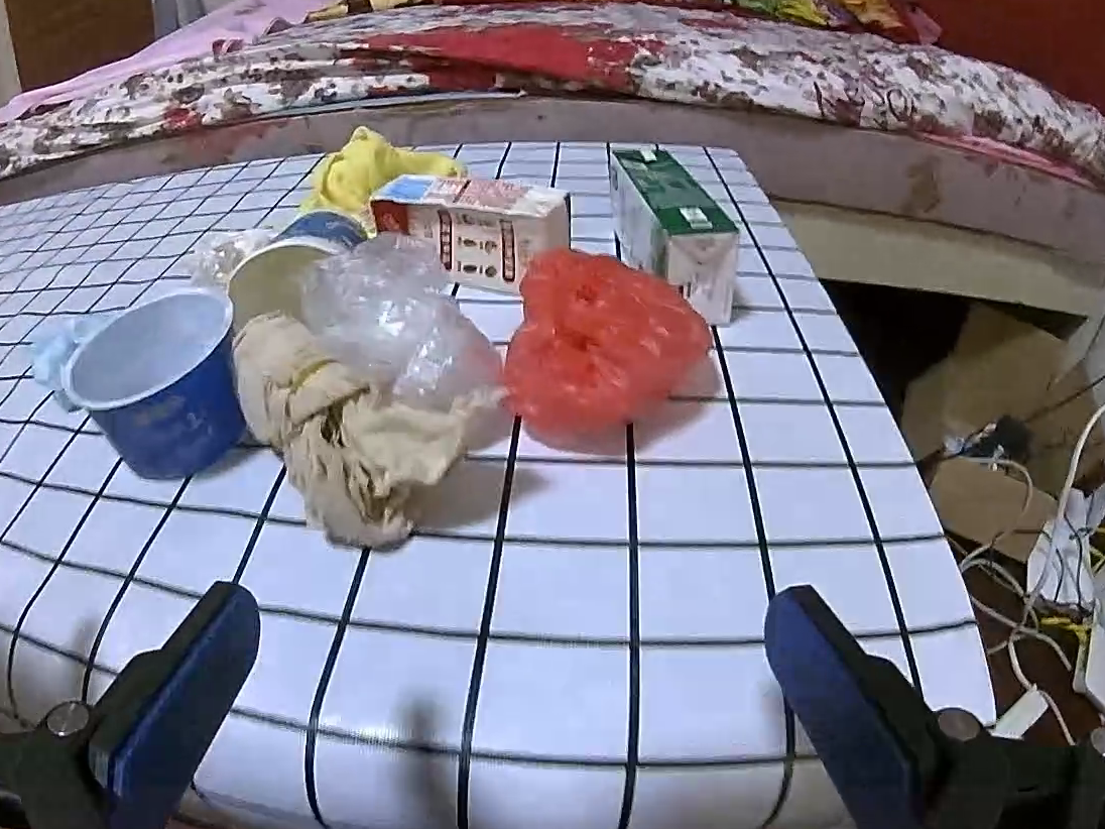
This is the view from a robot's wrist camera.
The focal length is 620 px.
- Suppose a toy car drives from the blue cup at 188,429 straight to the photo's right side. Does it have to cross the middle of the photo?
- Yes
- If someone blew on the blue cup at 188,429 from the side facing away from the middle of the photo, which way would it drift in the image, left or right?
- Right
